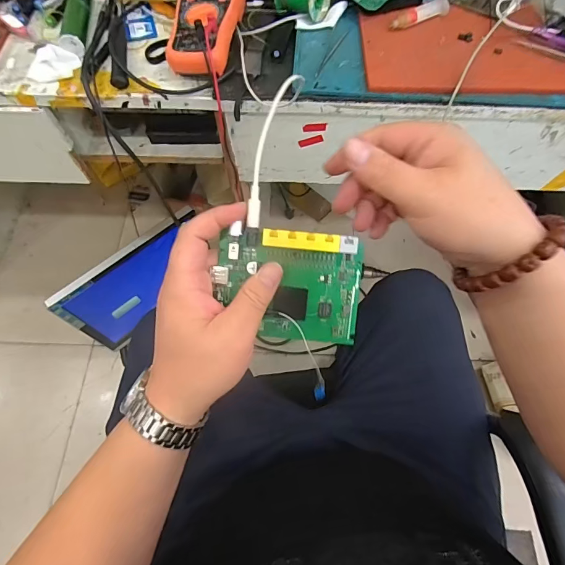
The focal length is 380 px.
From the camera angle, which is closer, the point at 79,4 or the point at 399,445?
the point at 399,445

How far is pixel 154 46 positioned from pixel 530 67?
0.554 metres

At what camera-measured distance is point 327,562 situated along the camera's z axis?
0.250 metres

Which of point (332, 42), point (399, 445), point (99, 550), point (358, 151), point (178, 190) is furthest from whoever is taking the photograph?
point (178, 190)

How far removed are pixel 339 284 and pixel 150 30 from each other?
56.1 cm

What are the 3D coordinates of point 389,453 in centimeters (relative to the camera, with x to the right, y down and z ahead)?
(13.1, 21.0, 46.4)

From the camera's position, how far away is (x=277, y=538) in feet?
1.303

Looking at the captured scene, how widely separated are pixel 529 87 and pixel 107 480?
2.252 ft

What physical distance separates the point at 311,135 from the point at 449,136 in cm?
37.8

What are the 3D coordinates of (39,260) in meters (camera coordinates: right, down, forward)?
(-0.843, -0.077, 1.314)

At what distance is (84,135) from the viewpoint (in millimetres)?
686

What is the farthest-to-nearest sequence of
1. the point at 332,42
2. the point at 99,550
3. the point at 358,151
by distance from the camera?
the point at 332,42 → the point at 99,550 → the point at 358,151

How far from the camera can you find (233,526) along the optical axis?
0.399 meters

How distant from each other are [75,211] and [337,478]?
128.6 cm

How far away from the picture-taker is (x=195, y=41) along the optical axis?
50.3cm

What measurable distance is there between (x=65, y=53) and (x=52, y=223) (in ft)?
3.129

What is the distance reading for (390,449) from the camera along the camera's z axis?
0.467 metres

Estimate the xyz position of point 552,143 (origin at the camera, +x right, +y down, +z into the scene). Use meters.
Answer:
(0.420, -0.217, 0.583)

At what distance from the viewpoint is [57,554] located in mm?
262

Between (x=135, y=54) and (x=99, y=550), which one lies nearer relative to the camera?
(x=99, y=550)

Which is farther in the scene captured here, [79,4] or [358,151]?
[79,4]

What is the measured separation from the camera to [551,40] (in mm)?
540

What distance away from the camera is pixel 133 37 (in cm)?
58.4
